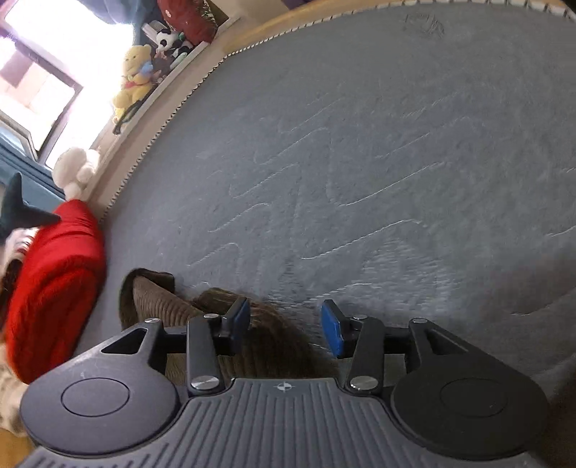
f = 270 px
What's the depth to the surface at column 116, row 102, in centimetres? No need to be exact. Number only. 83
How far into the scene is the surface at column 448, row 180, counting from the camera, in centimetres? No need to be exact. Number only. 15
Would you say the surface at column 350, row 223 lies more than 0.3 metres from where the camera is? No
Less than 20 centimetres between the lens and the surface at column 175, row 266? No
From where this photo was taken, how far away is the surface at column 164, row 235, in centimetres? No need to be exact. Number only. 43
